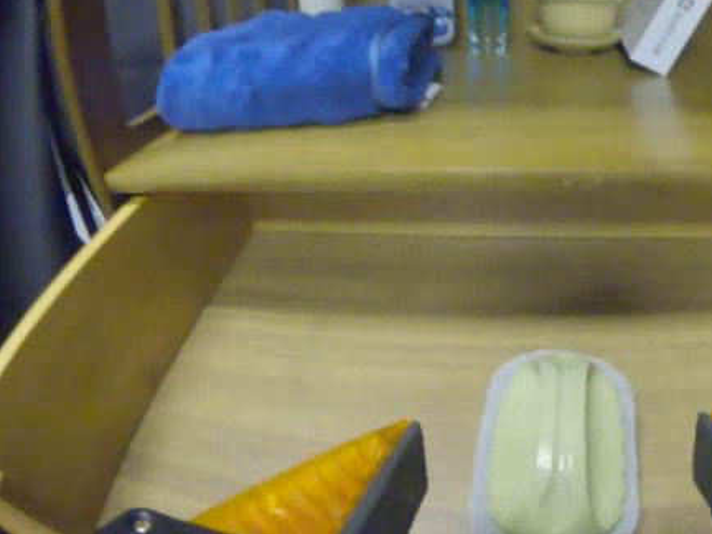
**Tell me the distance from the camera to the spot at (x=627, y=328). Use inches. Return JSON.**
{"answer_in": 11}

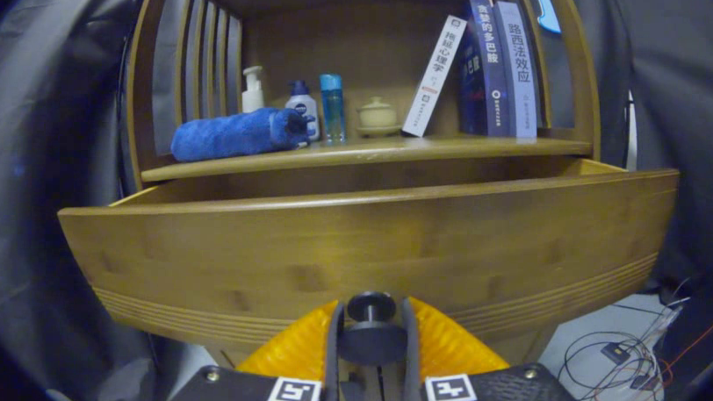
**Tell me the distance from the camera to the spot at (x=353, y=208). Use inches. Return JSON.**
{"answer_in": 5}

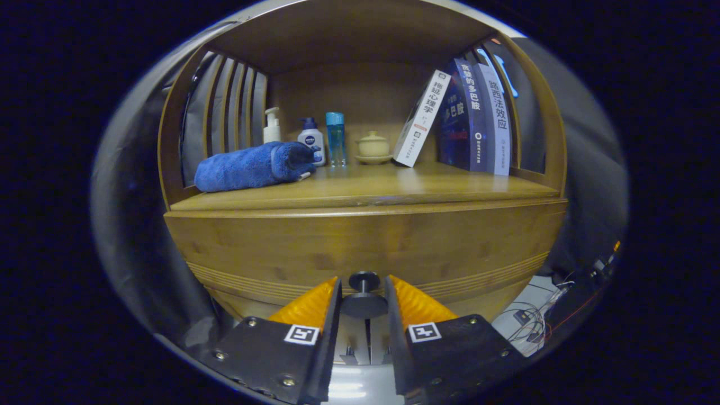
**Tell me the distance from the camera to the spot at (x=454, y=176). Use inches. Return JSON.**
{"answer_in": 9}

